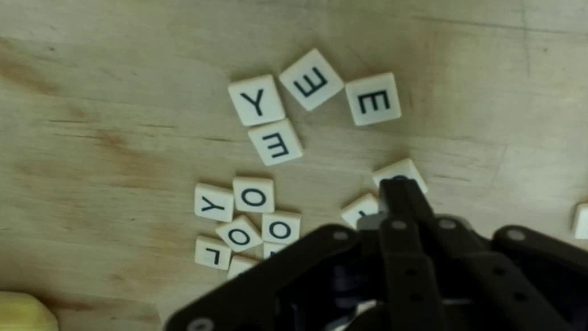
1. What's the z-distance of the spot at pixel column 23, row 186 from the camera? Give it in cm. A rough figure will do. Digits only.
22
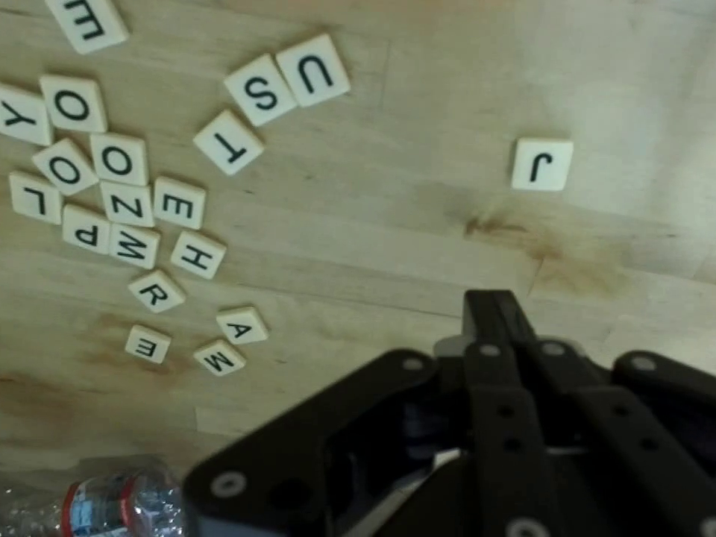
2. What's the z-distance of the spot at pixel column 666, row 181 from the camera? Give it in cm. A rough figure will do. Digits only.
19
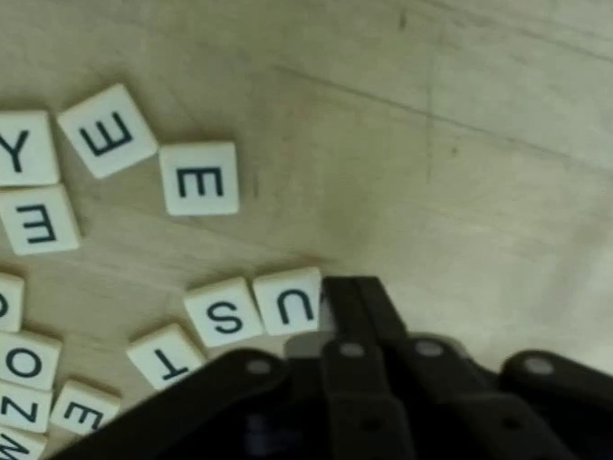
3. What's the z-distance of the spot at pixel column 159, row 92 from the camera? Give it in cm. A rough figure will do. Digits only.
16
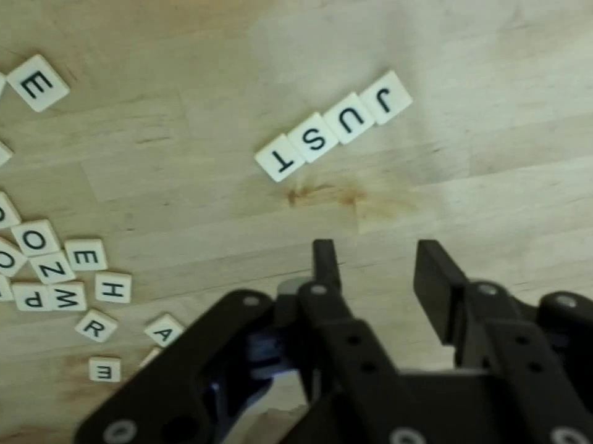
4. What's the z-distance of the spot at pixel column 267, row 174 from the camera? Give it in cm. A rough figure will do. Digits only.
23
